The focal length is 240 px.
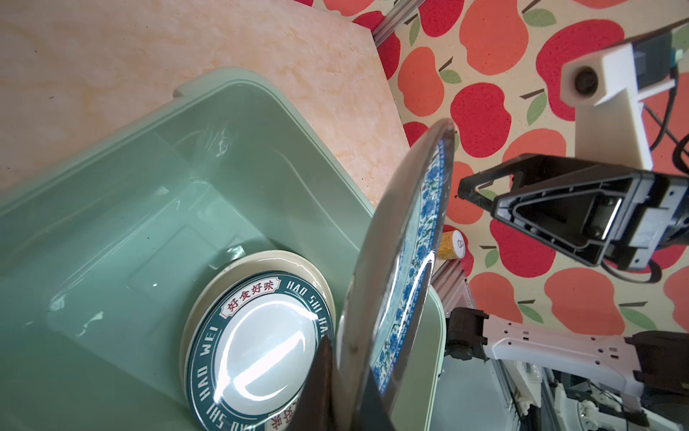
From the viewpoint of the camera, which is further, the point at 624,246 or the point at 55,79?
the point at 55,79

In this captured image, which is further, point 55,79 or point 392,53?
point 392,53

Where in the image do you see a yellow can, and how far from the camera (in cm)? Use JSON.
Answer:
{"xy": [451, 244], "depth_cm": 66.6}

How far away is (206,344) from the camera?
10.15 inches

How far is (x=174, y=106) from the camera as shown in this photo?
161 millimetres

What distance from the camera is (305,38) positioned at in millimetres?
537

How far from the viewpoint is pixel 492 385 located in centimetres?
76.6

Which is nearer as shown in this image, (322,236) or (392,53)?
(322,236)

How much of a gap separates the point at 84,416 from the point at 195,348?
10.0cm

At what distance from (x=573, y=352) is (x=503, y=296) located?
1.234 ft

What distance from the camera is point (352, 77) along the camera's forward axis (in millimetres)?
619

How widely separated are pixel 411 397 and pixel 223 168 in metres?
0.332

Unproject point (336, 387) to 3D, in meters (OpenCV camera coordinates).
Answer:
(-0.001, 0.044, 0.065)

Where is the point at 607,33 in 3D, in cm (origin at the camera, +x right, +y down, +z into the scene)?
(53.1, -33.0, 47.8)

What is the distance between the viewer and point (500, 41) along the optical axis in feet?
1.943

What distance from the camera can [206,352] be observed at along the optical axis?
0.842ft

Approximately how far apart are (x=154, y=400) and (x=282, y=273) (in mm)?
175

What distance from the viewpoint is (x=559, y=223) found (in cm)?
19.8
